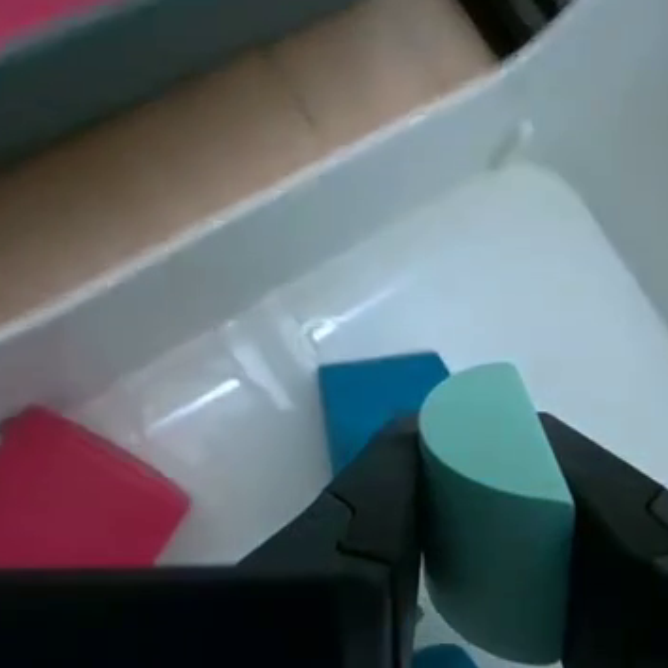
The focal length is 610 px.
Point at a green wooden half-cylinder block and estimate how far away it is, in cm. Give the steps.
Pixel: (499, 502)
Edge pixels: (427, 517), (572, 512)
Apparent size = √((572 − 427)² + (517 − 512)²) = 145 px
Actual size ≈ 1.9 cm
Depth = focal length × actual size / apparent size = 610 × 1.9 / 145 = 8.0 cm
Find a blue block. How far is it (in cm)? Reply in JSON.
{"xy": [374, 389], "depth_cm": 14.2}
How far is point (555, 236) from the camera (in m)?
0.176
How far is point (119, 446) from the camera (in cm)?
13.9
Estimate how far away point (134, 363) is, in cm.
14.3
